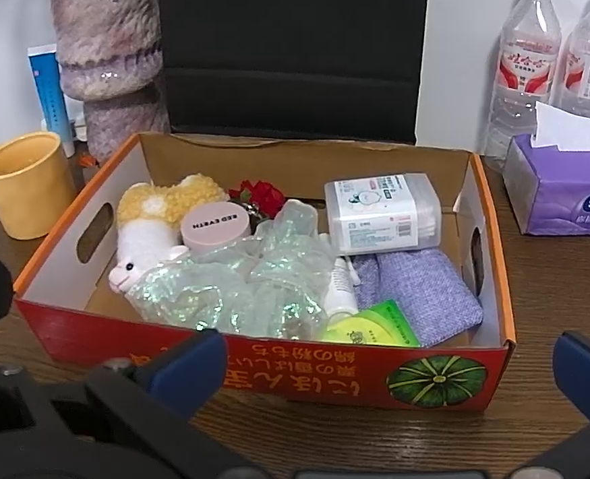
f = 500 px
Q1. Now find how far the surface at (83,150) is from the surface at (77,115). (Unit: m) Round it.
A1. About 0.05 m.

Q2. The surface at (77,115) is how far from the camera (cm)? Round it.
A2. The depth is 61 cm.

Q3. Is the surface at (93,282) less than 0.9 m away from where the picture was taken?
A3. yep

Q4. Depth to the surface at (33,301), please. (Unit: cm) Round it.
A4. The surface at (33,301) sits about 30 cm away.

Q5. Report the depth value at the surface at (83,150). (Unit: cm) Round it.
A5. Its depth is about 61 cm.

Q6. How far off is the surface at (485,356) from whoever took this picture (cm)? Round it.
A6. About 26 cm.

